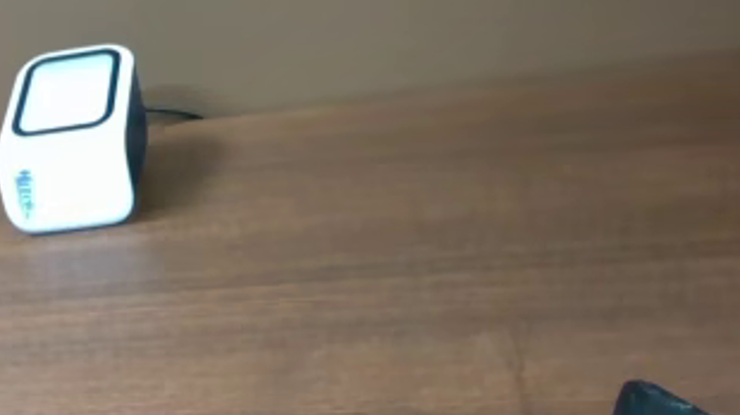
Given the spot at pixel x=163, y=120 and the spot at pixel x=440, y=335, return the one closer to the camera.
the spot at pixel x=440, y=335
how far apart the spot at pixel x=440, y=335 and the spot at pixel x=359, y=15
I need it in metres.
about 0.296 m
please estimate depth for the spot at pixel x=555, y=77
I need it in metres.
about 0.624 m
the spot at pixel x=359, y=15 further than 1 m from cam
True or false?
false
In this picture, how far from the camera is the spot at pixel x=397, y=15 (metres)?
about 0.594 m
